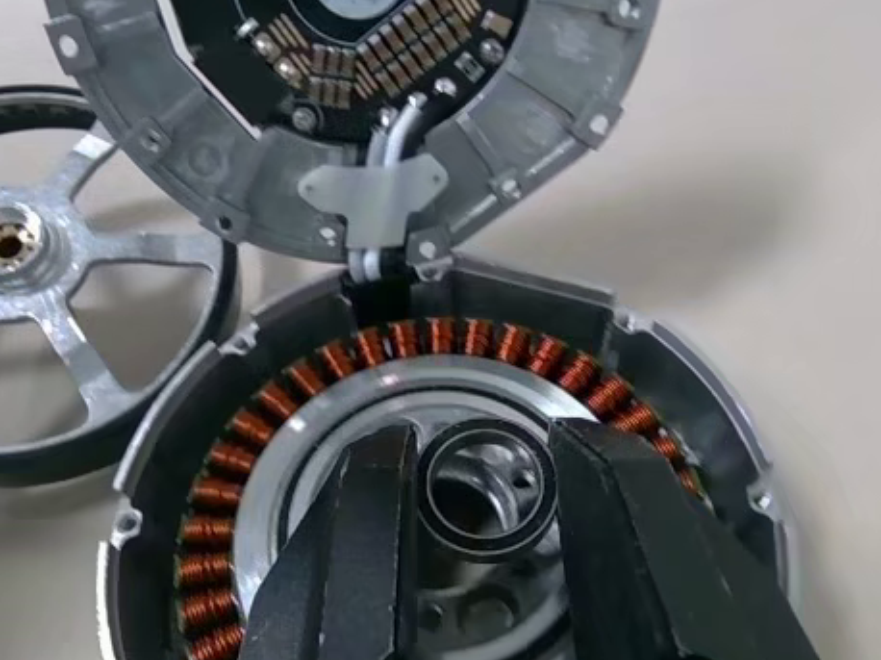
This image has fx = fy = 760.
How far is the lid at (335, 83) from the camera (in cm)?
11.8
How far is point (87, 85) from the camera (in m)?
0.116
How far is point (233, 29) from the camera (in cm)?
11.8
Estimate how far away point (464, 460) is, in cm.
10.7
